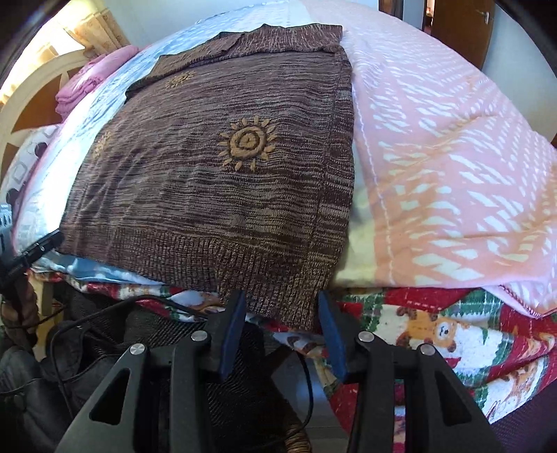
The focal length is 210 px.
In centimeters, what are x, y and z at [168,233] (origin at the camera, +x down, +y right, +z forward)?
(-0.5, -9.2, 15.8)

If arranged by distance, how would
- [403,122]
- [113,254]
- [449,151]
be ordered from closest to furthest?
[449,151], [403,122], [113,254]

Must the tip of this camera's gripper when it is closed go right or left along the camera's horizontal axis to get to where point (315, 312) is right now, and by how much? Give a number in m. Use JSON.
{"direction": "right", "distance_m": 0.021}

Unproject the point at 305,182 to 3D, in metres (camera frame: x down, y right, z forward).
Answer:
(-0.041, 0.018, 0.147)

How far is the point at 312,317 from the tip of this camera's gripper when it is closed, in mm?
22

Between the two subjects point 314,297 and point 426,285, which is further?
point 314,297

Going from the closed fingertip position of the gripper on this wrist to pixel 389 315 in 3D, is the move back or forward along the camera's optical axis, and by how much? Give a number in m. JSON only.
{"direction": "back", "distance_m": 0.030}

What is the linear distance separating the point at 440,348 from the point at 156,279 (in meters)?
0.209

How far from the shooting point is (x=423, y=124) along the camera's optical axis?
14.4 centimetres

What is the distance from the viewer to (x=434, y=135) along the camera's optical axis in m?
0.134

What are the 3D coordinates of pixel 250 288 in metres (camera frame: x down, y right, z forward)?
(0.032, -0.020, 0.139)

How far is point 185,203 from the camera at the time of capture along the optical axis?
160mm

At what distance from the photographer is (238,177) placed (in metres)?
0.157

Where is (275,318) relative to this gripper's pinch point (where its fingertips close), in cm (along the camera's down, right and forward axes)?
(1.5, -0.4, 0.4)

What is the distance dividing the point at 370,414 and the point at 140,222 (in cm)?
21.1

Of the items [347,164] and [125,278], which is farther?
[125,278]

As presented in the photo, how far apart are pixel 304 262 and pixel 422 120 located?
0.572ft

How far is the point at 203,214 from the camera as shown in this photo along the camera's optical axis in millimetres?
155

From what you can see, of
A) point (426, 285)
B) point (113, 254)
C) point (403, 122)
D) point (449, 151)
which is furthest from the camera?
point (113, 254)

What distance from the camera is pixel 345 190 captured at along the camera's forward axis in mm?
141

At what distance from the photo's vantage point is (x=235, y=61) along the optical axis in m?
0.226

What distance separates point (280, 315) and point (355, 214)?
0.272 feet

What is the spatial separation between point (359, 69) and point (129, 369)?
0.305 metres

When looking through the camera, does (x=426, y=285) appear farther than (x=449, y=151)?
No

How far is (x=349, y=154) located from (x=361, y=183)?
0.026 meters

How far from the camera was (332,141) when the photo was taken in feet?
0.489

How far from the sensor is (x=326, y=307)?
0.338ft
